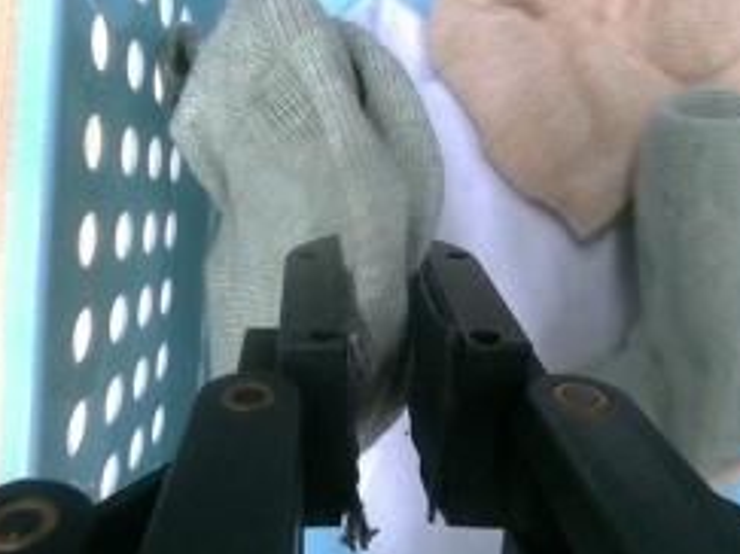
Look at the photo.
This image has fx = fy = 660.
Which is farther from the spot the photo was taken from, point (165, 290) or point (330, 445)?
Point (165, 290).
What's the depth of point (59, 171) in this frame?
8.7 cm.
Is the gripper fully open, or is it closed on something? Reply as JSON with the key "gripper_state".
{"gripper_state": "closed on something"}
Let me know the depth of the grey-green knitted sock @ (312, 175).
9.2 cm.
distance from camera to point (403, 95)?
9.5 cm.
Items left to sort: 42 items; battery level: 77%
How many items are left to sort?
There are 42 items left to sort.
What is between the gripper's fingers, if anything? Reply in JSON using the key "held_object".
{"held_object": "grey-green knitted fabric, likely a sock"}
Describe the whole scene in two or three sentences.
A black two-fingered gripper reaches into a blue-green plastic basket with oval holes in its side. Inside are knitted items that look like socks, some grey-green and one beige, along with some white fabric.
